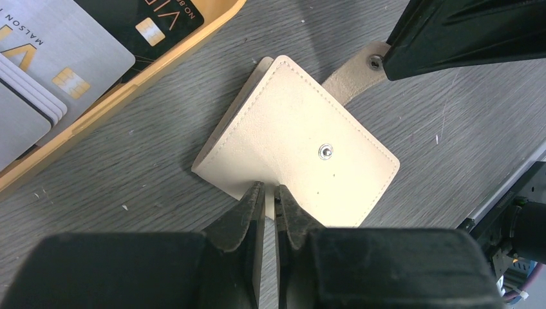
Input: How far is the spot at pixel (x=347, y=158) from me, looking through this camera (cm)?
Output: 15.7 centimeters.
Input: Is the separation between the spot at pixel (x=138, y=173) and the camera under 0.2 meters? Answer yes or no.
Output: Yes.
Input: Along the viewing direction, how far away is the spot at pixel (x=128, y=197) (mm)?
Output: 135 millimeters.
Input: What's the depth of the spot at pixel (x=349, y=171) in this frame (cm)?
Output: 15.9 centimeters.
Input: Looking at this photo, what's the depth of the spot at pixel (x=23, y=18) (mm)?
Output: 106 millimeters.
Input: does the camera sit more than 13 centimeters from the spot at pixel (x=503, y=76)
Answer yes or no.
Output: Yes.
